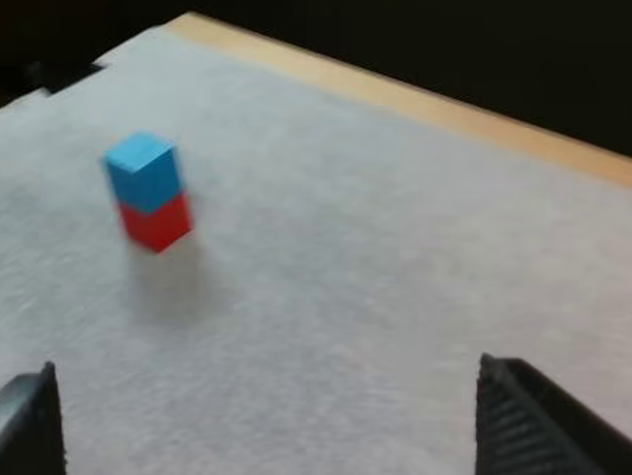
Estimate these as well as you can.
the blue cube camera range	597 mm
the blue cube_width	51 mm
